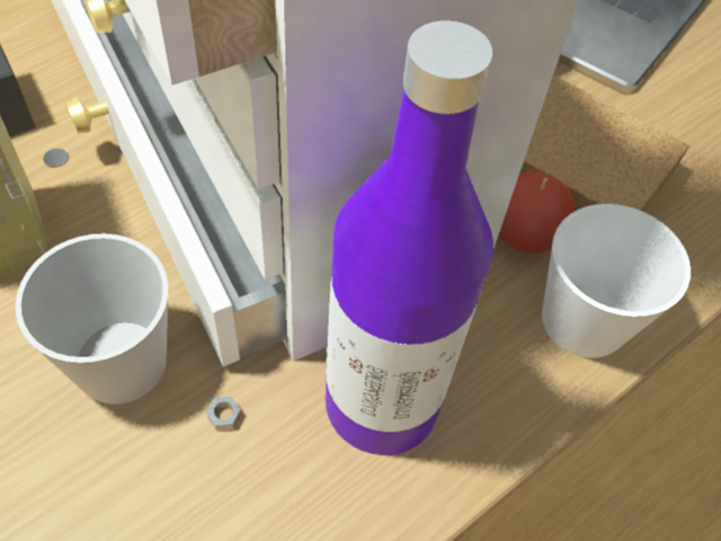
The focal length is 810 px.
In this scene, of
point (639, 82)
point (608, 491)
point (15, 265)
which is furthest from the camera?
point (608, 491)

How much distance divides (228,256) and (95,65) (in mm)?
172

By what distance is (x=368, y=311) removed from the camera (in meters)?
0.379

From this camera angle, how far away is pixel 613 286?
0.584 m

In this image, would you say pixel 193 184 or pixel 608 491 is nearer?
pixel 193 184

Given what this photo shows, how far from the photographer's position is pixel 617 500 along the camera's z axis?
1.422m

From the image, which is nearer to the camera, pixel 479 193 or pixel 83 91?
pixel 479 193

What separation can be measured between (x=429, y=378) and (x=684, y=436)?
1223mm

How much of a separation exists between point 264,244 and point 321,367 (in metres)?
0.135

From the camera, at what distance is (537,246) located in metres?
0.583

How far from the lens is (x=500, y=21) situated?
0.376 meters

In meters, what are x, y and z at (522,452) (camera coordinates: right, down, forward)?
(0.104, 0.117, 0.525)

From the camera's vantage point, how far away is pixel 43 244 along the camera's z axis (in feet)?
1.856

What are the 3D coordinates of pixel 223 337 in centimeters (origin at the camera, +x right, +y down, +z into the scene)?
(-8.6, 4.2, 50.4)

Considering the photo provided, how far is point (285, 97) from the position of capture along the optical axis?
1.133ft

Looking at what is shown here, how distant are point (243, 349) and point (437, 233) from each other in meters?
0.231

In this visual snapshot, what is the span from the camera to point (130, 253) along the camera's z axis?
499mm
